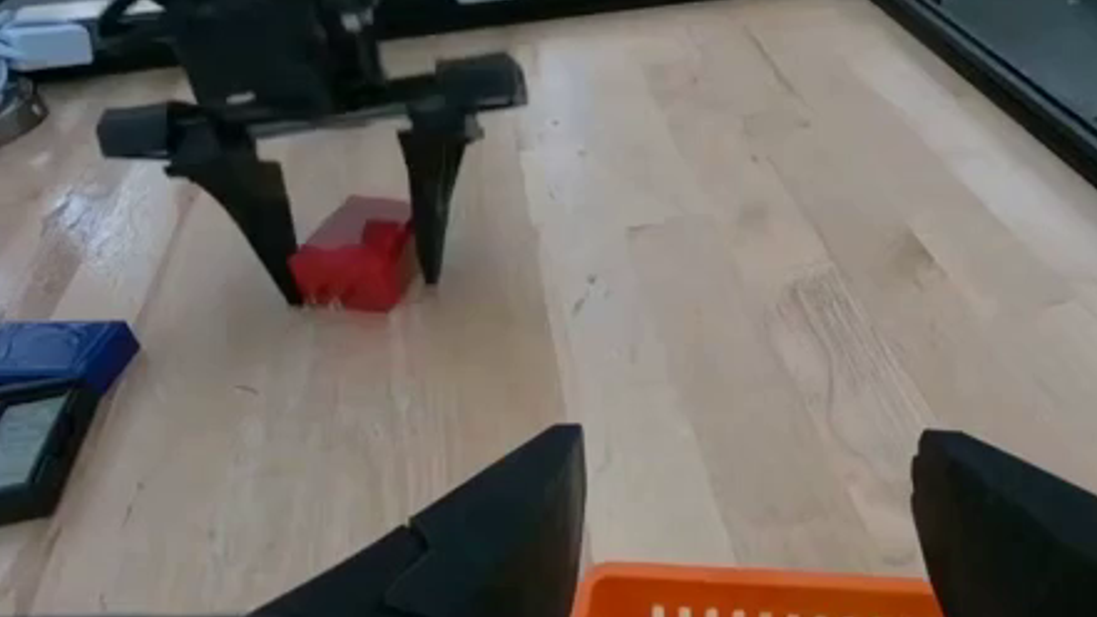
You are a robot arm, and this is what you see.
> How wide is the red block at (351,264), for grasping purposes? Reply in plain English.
It measures about 5.0 cm.
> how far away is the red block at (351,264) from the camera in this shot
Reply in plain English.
The red block at (351,264) sits about 36.5 cm away.
